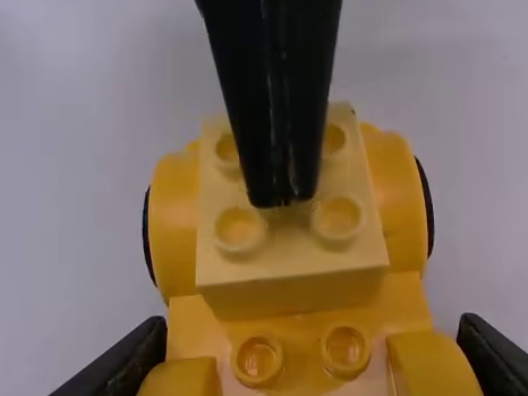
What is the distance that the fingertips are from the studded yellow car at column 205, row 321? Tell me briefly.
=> Straight-line range from the fingertips to the studded yellow car at column 205, row 321: 0.024 metres.
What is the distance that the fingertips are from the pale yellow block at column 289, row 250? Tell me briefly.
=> Straight-line range from the fingertips to the pale yellow block at column 289, row 250: 0.030 metres.
